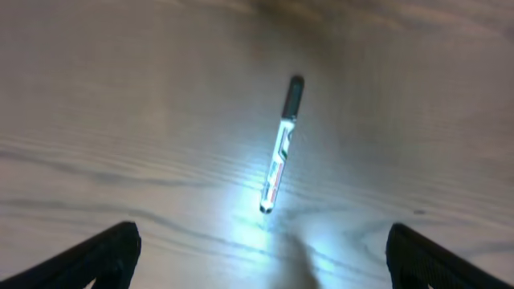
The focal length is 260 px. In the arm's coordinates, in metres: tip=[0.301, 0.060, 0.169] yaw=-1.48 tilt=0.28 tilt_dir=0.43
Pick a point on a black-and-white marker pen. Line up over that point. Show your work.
Black-and-white marker pen: pixel (280, 148)
Where the gripper would land: (274, 148)
Error right in the picture ~ 0.006 m
Error up in the picture ~ -0.001 m
Picture right, in the arm's axes = (cos(yaw), sin(yaw)) = (cos(-1.48), sin(-1.48)) = (0.091, -0.996)
Picture up, in the arm's axes = (-sin(yaw), cos(yaw)) = (0.996, 0.091)
Move = error right * picture right + error up * picture up = 0.006 * (0.091, -0.996) + (-0.001) * (0.996, 0.091) = (0.000, -0.006) m
Goal = tip + move = (0.301, 0.060) + (0.000, -0.006) = (0.301, 0.054) m
Distance to move = sqrt(0.000**2 + (-0.006)**2) = 0.006 m
Lined up already (within 0.02 m)? 0.006 < 0.02, so yes
